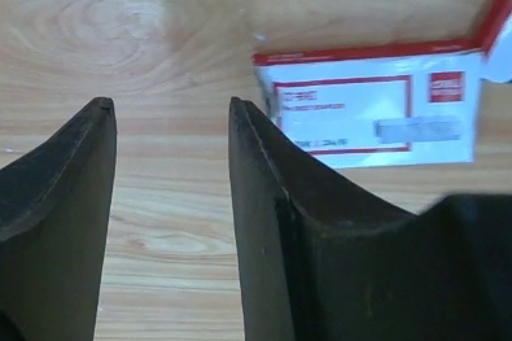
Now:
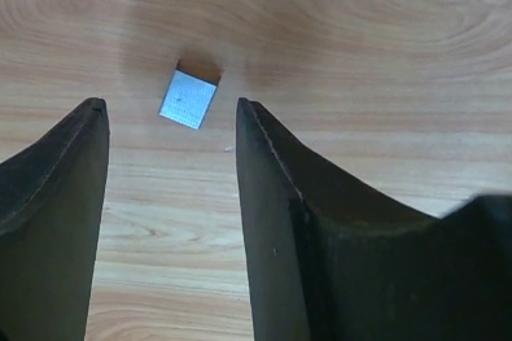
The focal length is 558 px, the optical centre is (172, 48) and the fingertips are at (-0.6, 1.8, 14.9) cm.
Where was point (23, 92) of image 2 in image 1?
out of view
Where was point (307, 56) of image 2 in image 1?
[28, 76]
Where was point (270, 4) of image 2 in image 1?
out of view
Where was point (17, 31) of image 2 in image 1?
out of view
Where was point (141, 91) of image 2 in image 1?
out of view
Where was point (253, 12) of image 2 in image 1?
out of view
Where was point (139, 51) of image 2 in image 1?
out of view
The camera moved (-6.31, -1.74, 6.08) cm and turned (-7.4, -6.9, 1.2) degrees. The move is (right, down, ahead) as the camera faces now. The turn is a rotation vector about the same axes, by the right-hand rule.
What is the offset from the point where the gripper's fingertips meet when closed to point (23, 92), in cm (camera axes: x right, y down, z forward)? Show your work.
Match in image 1: out of view, so can't triangulate
Depth by eye: about 17.7 cm
Right of the camera = (x - centre x) * depth / focal length = (23 - 172) * 17.7 / 558 = -4.7 cm
Down from the camera = (y - centre y) * depth / focal length = (92 - 48) * 17.7 / 558 = 1.4 cm
From the fingertips = (right, down, depth) - fingertips = (-4.7, 1.4, 17.7) - (-0.6, 1.8, 14.9) = (-4.1, -0.4, 2.8) cm
If I closed now, would that point be between the fingertips? no
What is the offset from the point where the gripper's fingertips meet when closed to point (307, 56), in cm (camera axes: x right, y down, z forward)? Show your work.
Match in image 1: (28, 76)
Lens distortion: small
Corrected for the turn = (28, 76) rotated by (7.4, 6.9, -1.2) degrees = (98, 6)
Shift in x = 98 - 307 = -209 px
Pixels from centre = 98 - 172 = -74 px
Depth = (focal length * move right - pixels from centre * move ahead) / shift = (558 * (-6.31) - (-74) * 6.08) / (-209) = (-3520.98 - (-449.92)) / (-209) = -3071.06 / (-209) = 14.7 cm
Right of the camera = (x - centre x) * depth / focal length = (307 - 172) * 14.7 / 558 = 3.6 cm
Down from the camera = (y - centre y) * depth / focal length = (56 - 48) * 14.7 / 558 = 0.2 cm
From the fingertips = (right, down, depth) - fingertips = (3.6, 0.2, 14.7) - (-0.6, 1.8, 14.9) = (4.2, -1.6, -0.2) cm
If I closed now, would that point be between the fingertips? maybe
